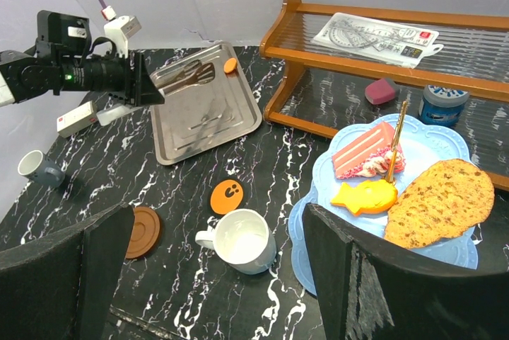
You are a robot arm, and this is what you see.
Question: If you're looking at the pink cake located at (364, 150) in the image and want to look at the white mug next, which way do you shift your gaze, left or right? Return JSON.
Answer: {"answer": "left"}

Question: If this photo were rotated 90 degrees counterclockwise, would the orange fish cake located at (364, 197) end up above or below the white mug? Return JSON.
Answer: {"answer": "above"}

Question: Counting everything to the gripper's right as seen by the camera, is the cookie one of the things counted? Return JSON.
Answer: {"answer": "yes"}

Question: If they were exactly equal in size, which would fill less of the frame: the white mug or the pink cake located at (364, 150)? Return JSON.
Answer: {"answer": "the white mug"}

Question: Flicking between left and right images of a stereo camera here, which would appear to jump more: the orange fish cake located at (364, 197) or the white mug? Return JSON.
Answer: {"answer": "the orange fish cake"}

Question: Sweeping across the picture rightward, which of the orange fish cake located at (364, 197) or the cookie gets touched first? Return JSON.
Answer: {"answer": "the orange fish cake"}

